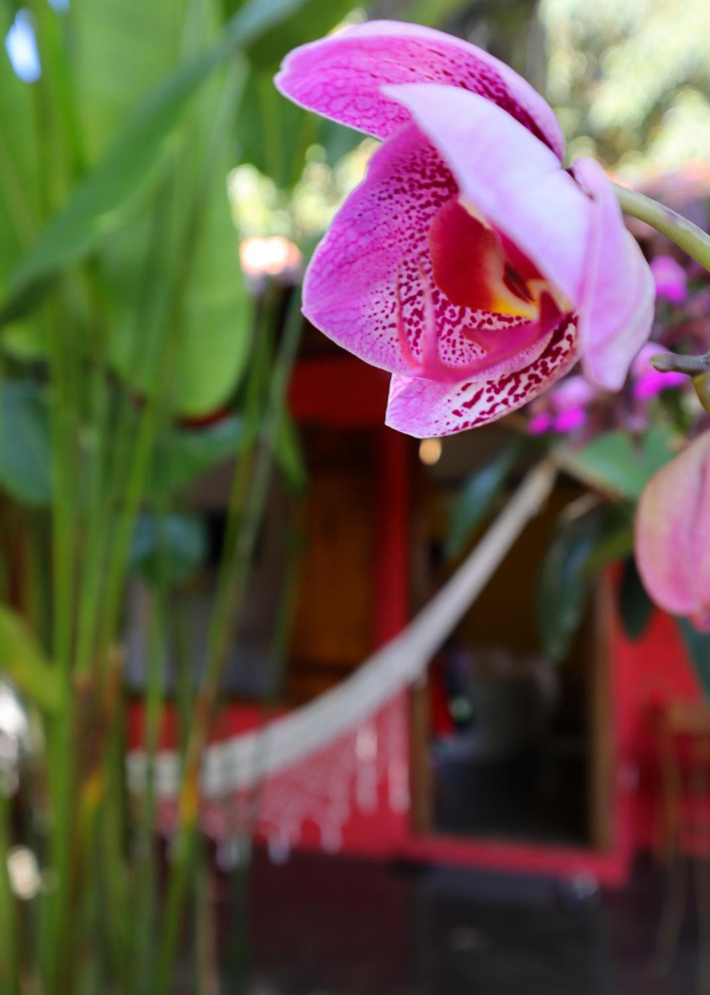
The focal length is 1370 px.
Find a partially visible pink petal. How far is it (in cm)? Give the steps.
Position in the image: (397, 60)
Edge pixels: (283, 62), (548, 104)
Apparent size = √((548 - 283)² + (104 - 62)²) = 268 px
Physical size ≈ 4.9 cm
Distance = focal length · physical size / apparent size = 1370 · 4.9 / 268 = 25.0 cm
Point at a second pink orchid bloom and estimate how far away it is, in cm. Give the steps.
Position in the image: (464, 233)
Edge pixels: (357, 27), (545, 388)
Apparent size = √((545 - 357)² + (388 - 27)²) = 407 px
Physical size ≈ 7.6 cm
Distance = focal length · physical size / apparent size = 1370 · 7.6 / 407 = 25.6 cm
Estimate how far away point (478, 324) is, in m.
0.263
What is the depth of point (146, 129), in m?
0.380
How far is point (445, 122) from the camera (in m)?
0.240
